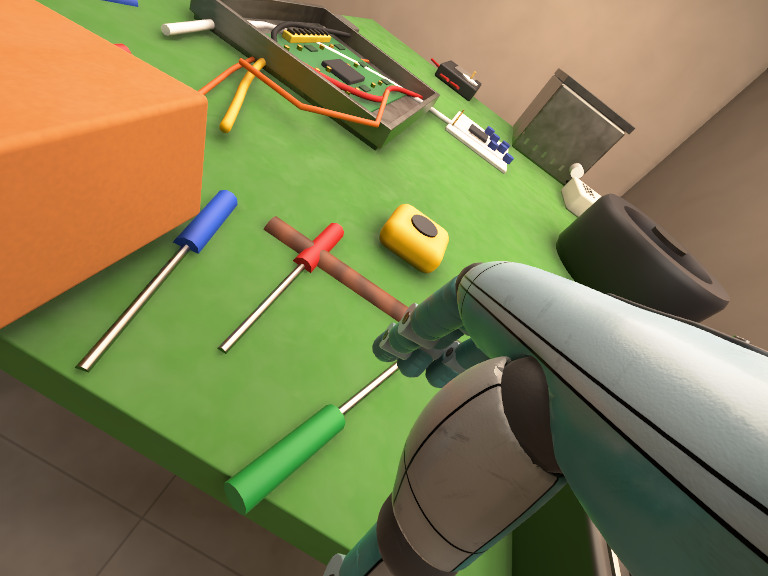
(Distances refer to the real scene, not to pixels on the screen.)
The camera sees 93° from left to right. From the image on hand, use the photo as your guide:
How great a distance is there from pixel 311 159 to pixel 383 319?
350mm

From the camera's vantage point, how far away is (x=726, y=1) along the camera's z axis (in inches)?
85.00

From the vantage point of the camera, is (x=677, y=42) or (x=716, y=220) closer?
(x=716, y=220)

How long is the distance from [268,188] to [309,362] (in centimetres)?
28.9

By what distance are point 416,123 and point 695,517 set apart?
3.987ft

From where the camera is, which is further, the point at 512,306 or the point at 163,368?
the point at 163,368

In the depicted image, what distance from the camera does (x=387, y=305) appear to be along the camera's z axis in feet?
1.616

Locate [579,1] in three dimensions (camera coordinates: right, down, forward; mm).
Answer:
(1255, -1840, 2343)

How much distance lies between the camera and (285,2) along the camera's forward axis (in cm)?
102.7

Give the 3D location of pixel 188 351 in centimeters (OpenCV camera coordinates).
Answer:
(-17.5, 5.7, 32.6)

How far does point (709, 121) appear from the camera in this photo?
245.3cm

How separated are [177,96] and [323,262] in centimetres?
24.0

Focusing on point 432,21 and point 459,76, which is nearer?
point 459,76

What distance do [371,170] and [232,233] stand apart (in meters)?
0.391

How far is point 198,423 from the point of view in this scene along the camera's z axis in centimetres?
29.4

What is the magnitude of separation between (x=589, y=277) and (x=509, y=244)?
225mm

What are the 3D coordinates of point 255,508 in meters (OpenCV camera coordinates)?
(-0.106, 0.182, 0.301)

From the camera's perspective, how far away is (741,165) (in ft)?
6.431

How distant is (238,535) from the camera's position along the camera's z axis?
881 mm

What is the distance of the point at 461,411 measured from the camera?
8.7 centimetres

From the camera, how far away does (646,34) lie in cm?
233.6

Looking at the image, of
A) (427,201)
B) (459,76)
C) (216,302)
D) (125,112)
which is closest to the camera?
(125,112)

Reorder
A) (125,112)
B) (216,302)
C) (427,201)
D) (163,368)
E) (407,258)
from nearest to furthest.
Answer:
1. (125,112)
2. (163,368)
3. (216,302)
4. (407,258)
5. (427,201)
